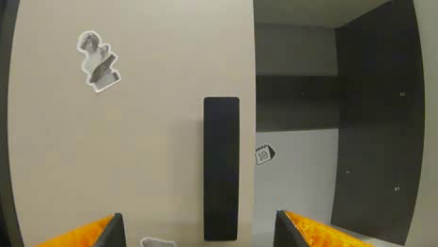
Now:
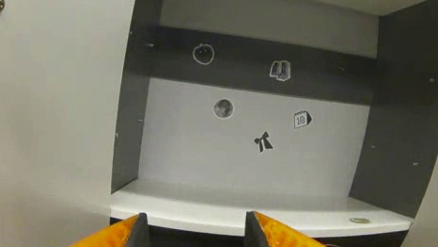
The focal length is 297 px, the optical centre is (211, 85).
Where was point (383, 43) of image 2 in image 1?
[343, 58]
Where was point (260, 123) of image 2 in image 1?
hidden
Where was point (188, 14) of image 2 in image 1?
hidden
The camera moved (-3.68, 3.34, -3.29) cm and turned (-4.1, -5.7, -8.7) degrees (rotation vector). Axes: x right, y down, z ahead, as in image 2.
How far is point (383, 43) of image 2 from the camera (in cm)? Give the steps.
Same point in image 1: (343, 58)
Lens distortion: too large to triangulate
Depth by eye ≈ 45.6 cm
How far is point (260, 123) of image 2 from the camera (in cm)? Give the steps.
Same point in image 1: hidden, so can't triangulate
Depth by eye ≈ 49.5 cm
